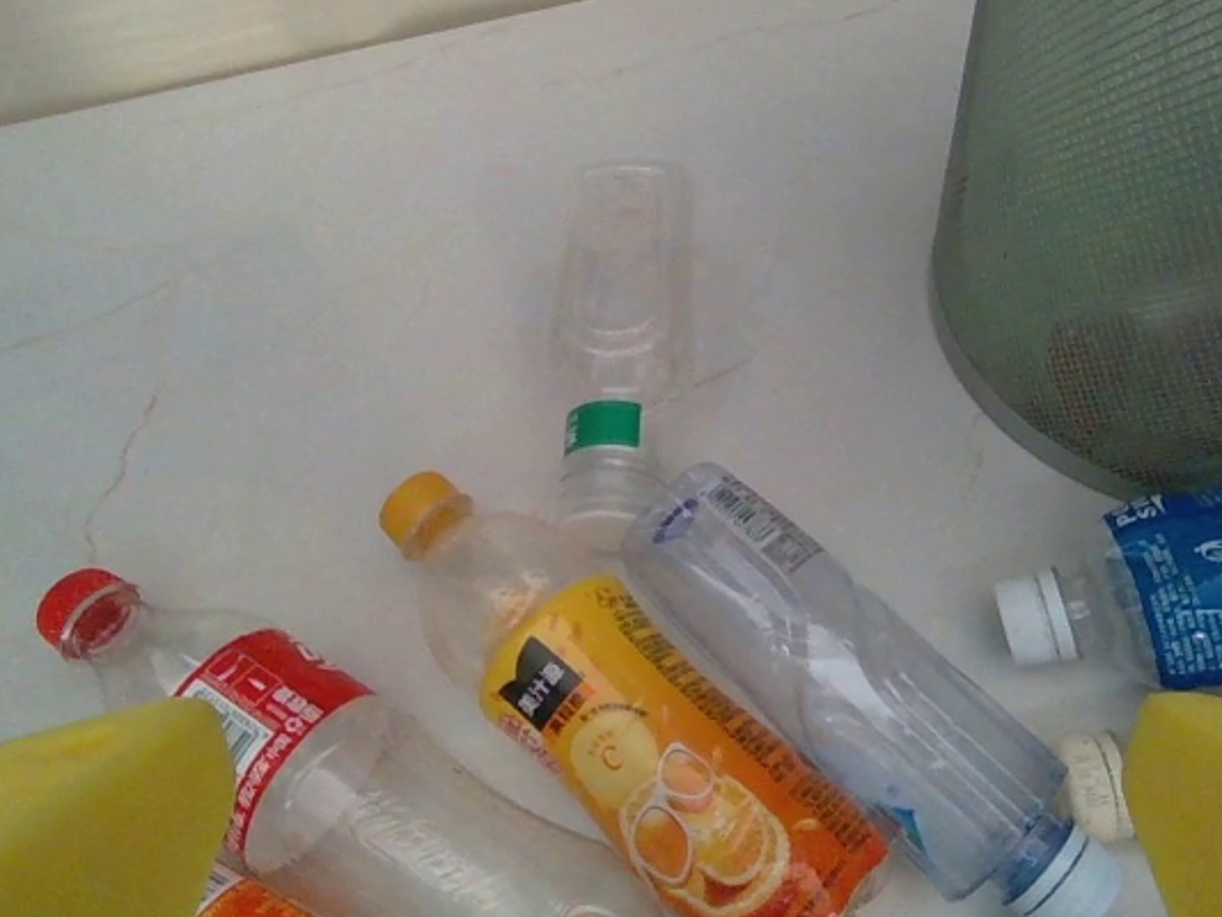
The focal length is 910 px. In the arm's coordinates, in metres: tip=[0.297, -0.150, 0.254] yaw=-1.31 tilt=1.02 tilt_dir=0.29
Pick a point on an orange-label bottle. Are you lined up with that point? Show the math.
Orange-label bottle: pixel (617, 739)
Spot straight below the gripper: (706, 893)
Error right in the picture: about -0.025 m
Error up in the picture: about 0.041 m
Picture right, in the arm's axes = (cos(yaw), sin(yaw)) = (cos(-1.31), sin(-1.31)) = (0.258, -0.966)
Picture up, in the arm's axes = (-sin(yaw), cos(yaw)) = (0.966, 0.258)
Move = error right * picture right + error up * picture up = -0.025 * (0.258, -0.966) + 0.041 * (0.966, 0.258) = (0.033, 0.035) m
New position = tip + move = (0.297, -0.150) + (0.033, 0.035) = (0.330, -0.115) m
Length of the move = sqrt(0.033^2 + 0.035^2) = 0.048 m
Lined up (within 0.02 m)? 0.048 >= 0.02, so no
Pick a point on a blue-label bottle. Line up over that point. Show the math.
Blue-label bottle: pixel (1211, 588)
Spot straight below the gripper: (706, 893)
Error right in the picture: about 0.157 m
Error up in the picture: about 0.080 m
Picture right, in the arm's axes = (cos(yaw), sin(yaw)) = (cos(-1.31), sin(-1.31)) = (0.258, -0.966)
Picture up, in the arm's axes = (-sin(yaw), cos(yaw)) = (0.966, 0.258)
Move = error right * picture right + error up * picture up = 0.157 * (0.258, -0.966) + 0.080 * (0.966, 0.258) = (0.118, -0.131) m
New position = tip + move = (0.297, -0.150) + (0.118, -0.131) = (0.415, -0.281) m
Length of the move = sqrt(0.118^2 + (-0.131)^2) = 0.176 m
Already lined up (within 0.02 m)? 0.176 >= 0.02, so no
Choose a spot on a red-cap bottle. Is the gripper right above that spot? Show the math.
Red-cap bottle: pixel (296, 739)
Spot straight below the gripper: (706, 893)
Error right in the picture: about -0.123 m
Error up in the picture: about 0.041 m
Picture right, in the arm's axes = (cos(yaw), sin(yaw)) = (cos(-1.31), sin(-1.31)) = (0.258, -0.966)
Picture up, in the arm's axes = (-sin(yaw), cos(yaw)) = (0.966, 0.258)
Move = error right * picture right + error up * picture up = -0.123 * (0.258, -0.966) + 0.041 * (0.966, 0.258) = (0.008, 0.129) m
New position = tip + move = (0.297, -0.150) + (0.008, 0.129) = (0.305, -0.021) m
Length of the move = sqrt(0.008^2 + 0.129^2) = 0.129 m
Lined up (within 0.02 m)? 0.129 >= 0.02, so no
